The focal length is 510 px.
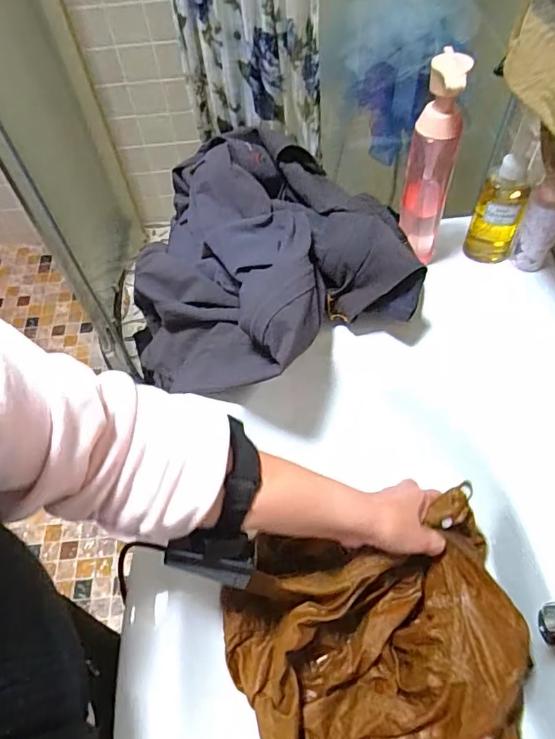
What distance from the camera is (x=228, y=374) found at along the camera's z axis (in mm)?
561

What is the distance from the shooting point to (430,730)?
1.423 feet

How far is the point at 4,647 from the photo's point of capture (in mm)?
251

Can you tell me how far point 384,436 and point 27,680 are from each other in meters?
0.445

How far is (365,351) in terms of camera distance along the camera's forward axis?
62.1cm

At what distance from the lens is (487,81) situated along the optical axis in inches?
29.68

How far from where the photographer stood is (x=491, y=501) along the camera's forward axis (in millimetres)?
575

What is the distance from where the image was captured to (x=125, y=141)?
1844 mm

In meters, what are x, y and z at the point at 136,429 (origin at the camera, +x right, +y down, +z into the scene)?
(-0.090, 0.039, 0.328)

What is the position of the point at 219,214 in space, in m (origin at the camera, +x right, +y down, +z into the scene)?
(-0.071, -0.190, 0.623)

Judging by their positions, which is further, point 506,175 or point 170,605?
point 506,175

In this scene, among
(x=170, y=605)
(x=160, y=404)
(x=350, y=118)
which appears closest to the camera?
(x=160, y=404)

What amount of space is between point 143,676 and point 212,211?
0.494 meters

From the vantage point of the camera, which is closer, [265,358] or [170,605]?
[170,605]

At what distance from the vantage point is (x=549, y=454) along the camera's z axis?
61.1 cm

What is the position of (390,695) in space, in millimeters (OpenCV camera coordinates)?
(99, 285, 444)

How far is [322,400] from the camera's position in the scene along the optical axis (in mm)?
621

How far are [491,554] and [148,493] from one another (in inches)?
15.90

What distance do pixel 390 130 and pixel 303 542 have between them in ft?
2.062

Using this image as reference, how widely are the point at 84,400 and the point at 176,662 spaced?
0.292m

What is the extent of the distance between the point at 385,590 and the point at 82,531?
1165mm

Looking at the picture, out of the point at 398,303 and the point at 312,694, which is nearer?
the point at 312,694

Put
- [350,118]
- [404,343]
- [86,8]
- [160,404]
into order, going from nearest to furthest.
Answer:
1. [160,404]
2. [404,343]
3. [350,118]
4. [86,8]
